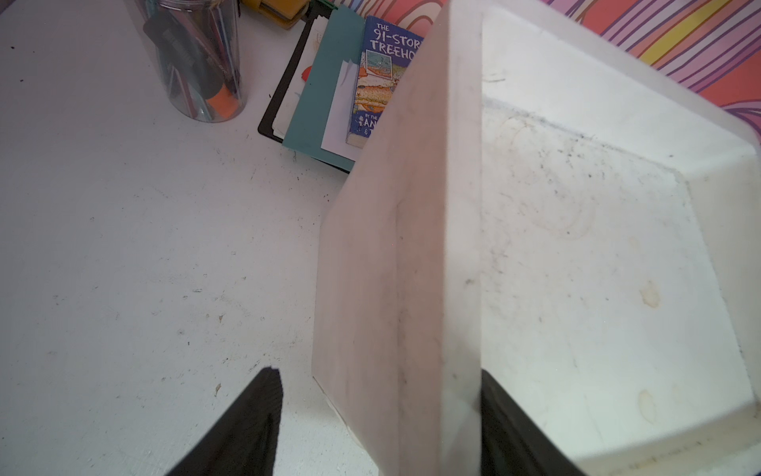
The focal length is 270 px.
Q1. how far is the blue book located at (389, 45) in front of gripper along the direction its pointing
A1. Around 0.401 m

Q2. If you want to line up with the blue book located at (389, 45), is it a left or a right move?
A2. Right

